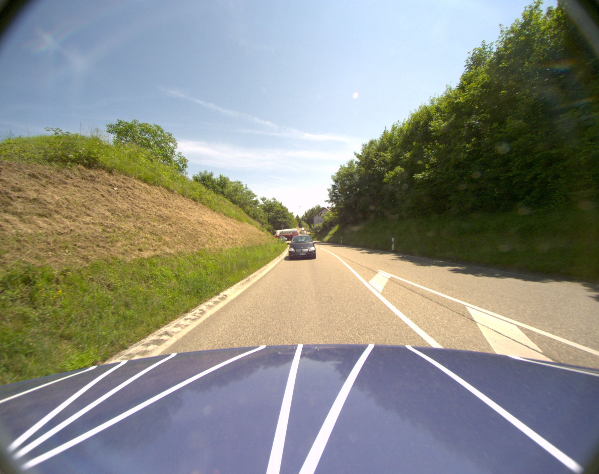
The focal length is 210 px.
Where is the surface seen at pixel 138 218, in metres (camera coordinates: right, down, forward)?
(-5.07, -0.66, 6.58)

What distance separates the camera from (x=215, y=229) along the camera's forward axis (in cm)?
1188

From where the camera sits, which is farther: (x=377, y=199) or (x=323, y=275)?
(x=377, y=199)

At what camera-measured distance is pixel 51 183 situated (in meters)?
5.18

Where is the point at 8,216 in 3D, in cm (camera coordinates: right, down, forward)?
(-506, -40, 364)

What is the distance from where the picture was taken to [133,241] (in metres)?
5.43

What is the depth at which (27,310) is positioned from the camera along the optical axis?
2.68 metres

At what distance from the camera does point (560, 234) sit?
800 centimetres

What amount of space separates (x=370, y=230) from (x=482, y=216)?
13635 mm

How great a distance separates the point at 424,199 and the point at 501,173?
7524 millimetres

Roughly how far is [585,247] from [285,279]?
10302mm

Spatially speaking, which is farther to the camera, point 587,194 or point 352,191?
point 352,191

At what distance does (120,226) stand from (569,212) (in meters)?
15.6

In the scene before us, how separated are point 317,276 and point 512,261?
7907 mm

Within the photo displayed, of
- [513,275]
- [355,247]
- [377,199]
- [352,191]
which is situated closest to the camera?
[513,275]

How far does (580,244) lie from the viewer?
286 inches

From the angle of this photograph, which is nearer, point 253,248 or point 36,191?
point 36,191

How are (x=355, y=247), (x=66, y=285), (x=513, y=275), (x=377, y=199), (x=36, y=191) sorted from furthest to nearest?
(x=377, y=199), (x=355, y=247), (x=513, y=275), (x=36, y=191), (x=66, y=285)

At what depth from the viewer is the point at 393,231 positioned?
66.2 feet

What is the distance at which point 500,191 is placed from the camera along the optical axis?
36.0 ft

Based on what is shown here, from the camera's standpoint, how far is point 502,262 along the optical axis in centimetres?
888

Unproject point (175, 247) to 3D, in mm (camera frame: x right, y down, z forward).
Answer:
(-4024, 254, 6776)

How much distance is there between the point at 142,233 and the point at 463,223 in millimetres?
16242
